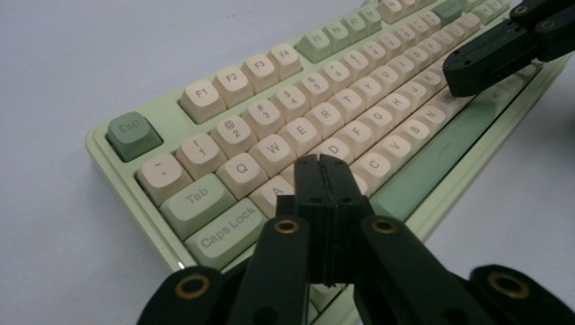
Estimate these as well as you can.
Question: Find the distance between the keyboard @ (271, 145) and the camera. Measure in centimetres.
Answer: Approximately 14.3 centimeters.

Question: What's the as-the-crow-flies distance from the keyboard @ (271, 145) to point (232, 127)? Measure in centimetres.
Answer: Approximately 2.1 centimeters.

Question: Depth estimate for point (31, 257), please. Measure in centimetres.
Answer: Approximately 13.3 centimeters.

Question: Does point (46, 163) lie beyond 33 centimeters of the camera? Answer yes or no.
Answer: No.

Question: What's the depth of point (520, 18) in this frame? Measure in centimetres.
Answer: Approximately 15.6 centimeters.

Question: What's the camera depth reading for point (459, 146)? Measure in centimetres.
Answer: Approximately 16.1 centimeters.

Question: How much distance lies between point (31, 257) and point (548, 20), point to point? Measure in centimetres.
Answer: Approximately 27.1 centimeters.

Question: Distance of point (556, 26) from the lens? Measure in centimetres.
Answer: Approximately 14.0 centimeters.

